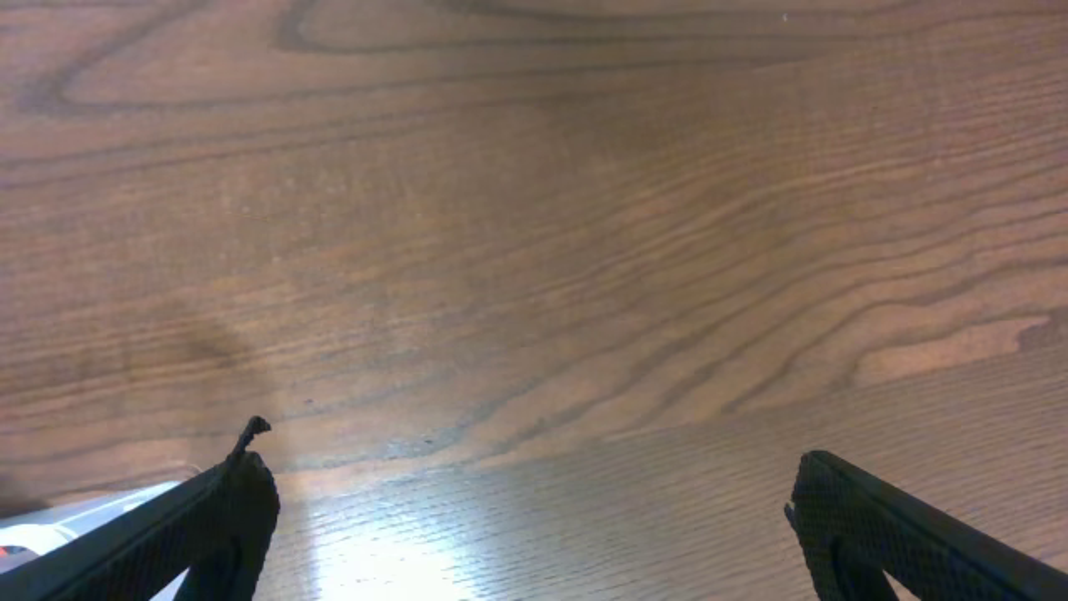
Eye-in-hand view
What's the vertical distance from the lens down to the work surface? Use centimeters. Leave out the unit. 30.4
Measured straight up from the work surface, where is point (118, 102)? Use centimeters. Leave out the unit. 0.0
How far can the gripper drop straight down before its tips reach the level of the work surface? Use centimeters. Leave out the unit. 20.7
